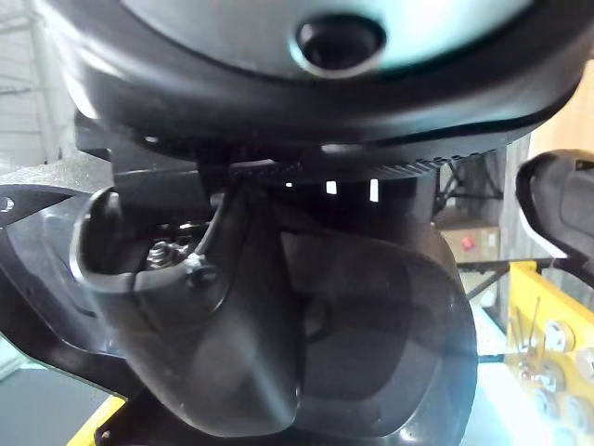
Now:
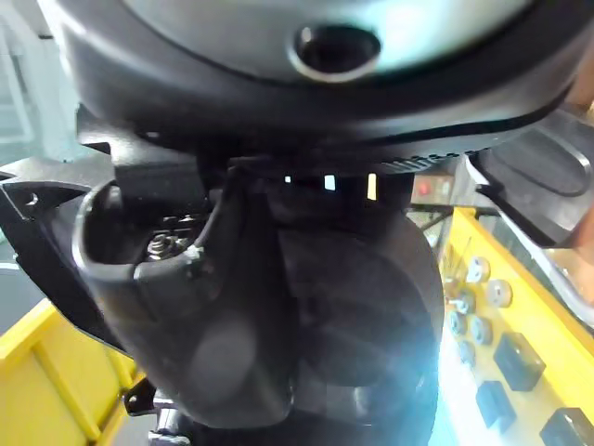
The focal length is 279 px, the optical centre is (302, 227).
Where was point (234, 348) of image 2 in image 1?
moved
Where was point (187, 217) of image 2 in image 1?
moved
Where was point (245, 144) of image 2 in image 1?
on the gripper
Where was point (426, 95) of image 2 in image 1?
on the gripper
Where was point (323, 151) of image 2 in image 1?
on the gripper
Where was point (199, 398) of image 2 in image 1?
on the gripper
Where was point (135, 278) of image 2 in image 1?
moved
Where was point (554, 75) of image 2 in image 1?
on the gripper
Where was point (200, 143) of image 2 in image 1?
on the gripper
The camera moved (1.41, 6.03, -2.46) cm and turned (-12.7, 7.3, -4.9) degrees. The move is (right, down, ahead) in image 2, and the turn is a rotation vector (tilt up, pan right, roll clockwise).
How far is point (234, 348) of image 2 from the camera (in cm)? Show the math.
Match in image 1: it moved, so can't triangulate
Estimated depth ≈ 7.4 cm
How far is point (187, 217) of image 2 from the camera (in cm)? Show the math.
Match in image 1: it moved, so can't triangulate
Estimated depth ≈ 7.4 cm
